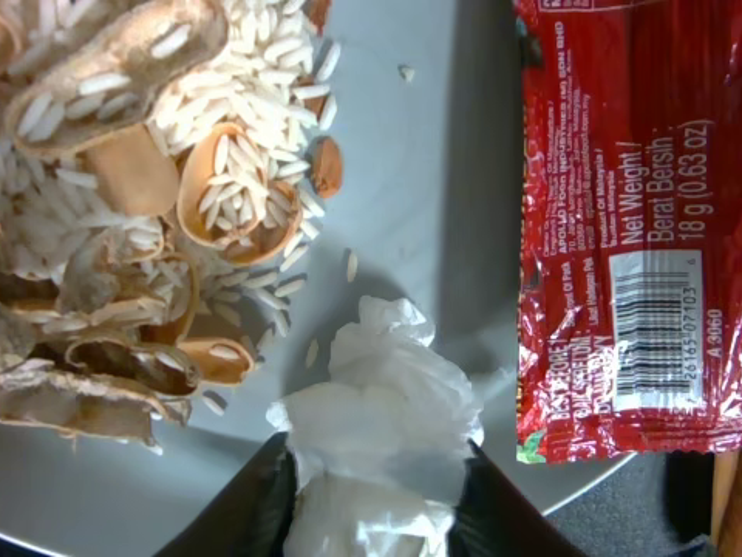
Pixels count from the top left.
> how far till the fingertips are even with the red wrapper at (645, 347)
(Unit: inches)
0.5 in
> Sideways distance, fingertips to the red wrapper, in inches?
2.2 in right
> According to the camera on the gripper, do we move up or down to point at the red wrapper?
up
